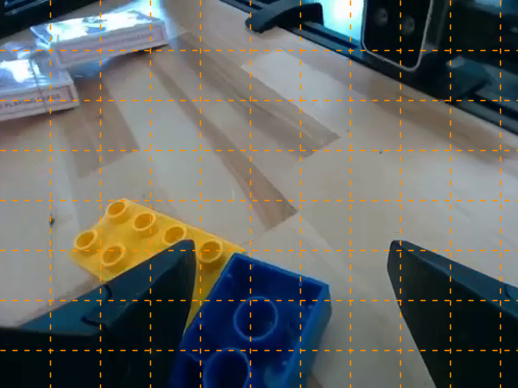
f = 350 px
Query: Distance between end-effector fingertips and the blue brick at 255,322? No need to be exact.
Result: 2 cm
